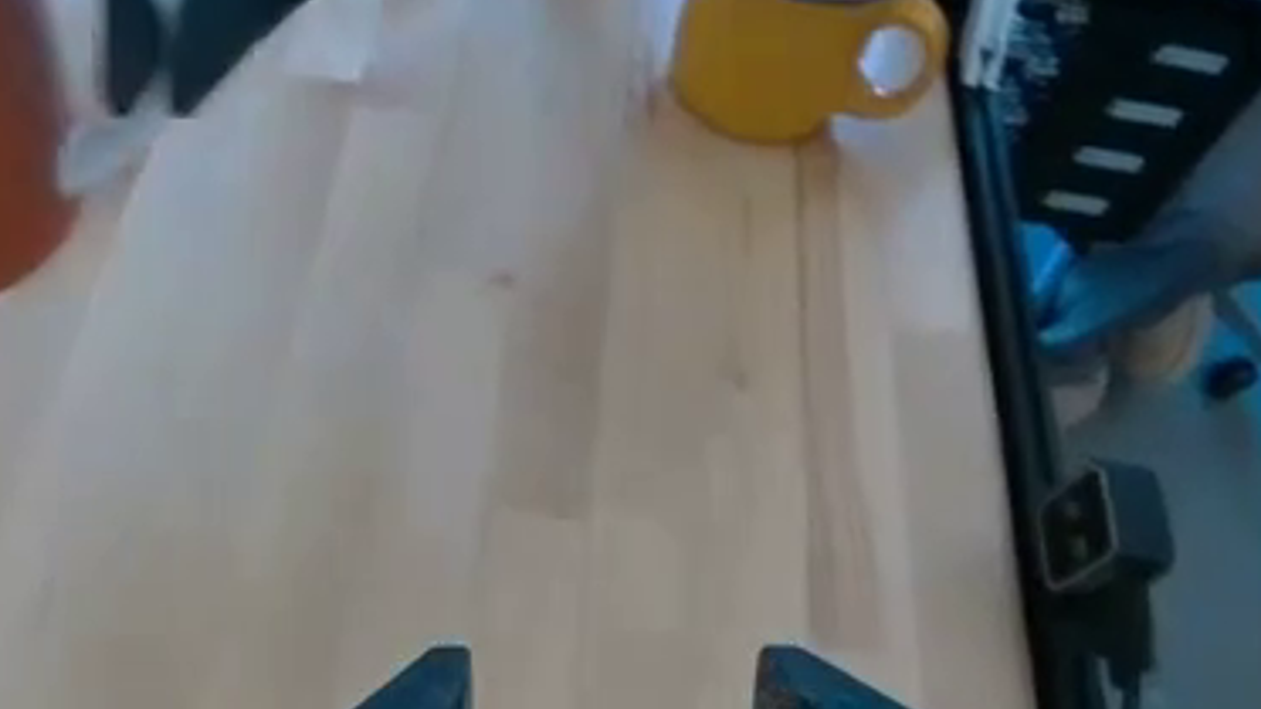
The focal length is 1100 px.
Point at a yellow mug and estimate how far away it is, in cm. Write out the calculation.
Pixel: (750, 83)
Edge pixels: (686, 8), (937, 8)
Span in pixels = 937 − 686 = 251 px
True span ≈ 12.5 cm
Distance = focal length × true span ÷ span in pixels = 1100 × 12.5 ÷ 251 = 54.8 cm
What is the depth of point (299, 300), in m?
0.51
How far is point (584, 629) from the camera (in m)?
0.45
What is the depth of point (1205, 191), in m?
1.15
